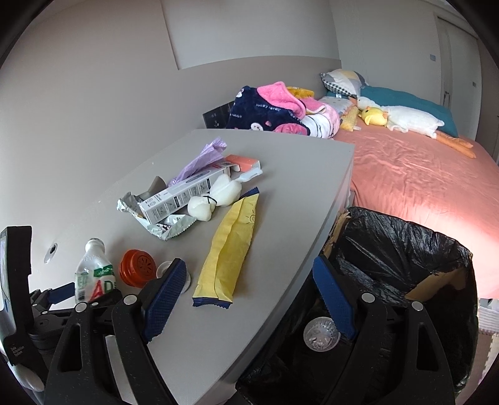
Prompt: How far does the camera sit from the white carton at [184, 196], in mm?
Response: I'd estimate 253 mm.

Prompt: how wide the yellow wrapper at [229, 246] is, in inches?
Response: I'd put it at 1.4 in.

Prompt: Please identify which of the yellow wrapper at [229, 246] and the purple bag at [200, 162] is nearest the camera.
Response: The yellow wrapper is closer to the camera.

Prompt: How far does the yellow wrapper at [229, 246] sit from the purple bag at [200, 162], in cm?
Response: I'd say 12.4 cm.

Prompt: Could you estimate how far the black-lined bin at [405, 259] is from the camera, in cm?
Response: Its depth is about 28.4 cm.

